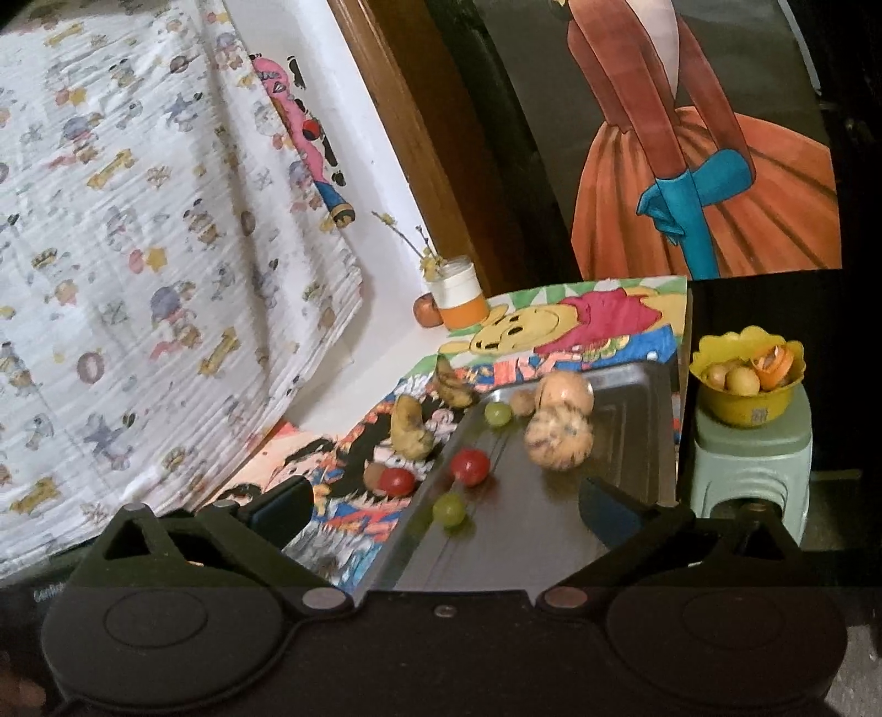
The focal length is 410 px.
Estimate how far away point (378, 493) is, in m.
0.38
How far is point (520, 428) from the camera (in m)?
0.38
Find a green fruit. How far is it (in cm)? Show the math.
Location: (448, 509)
Edges: (438, 522), (461, 498)
Apparent size = √((461 − 438)² + (522 − 498)²) = 33 px
Physical size ≈ 2.5 cm
Distance from the camera = focal length × physical size / apparent size = 410 × 2.5 / 33 = 31.1 cm
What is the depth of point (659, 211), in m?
0.67
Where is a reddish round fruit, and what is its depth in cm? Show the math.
Location: (469, 466)
Edges: (454, 456), (486, 477)
Apparent size = √((486 − 454)² + (477 − 456)²) = 38 px
Physical size ≈ 3.1 cm
Distance from the camera = focal length × physical size / apparent size = 410 × 3.1 / 38 = 33.4 cm
